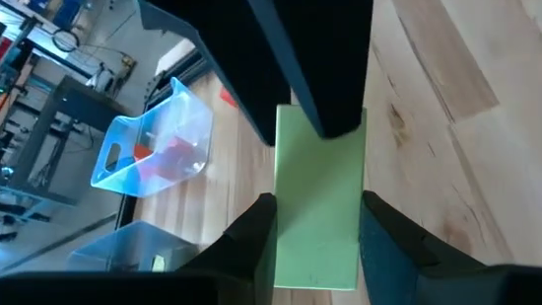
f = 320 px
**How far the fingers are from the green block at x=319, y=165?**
0.018 m

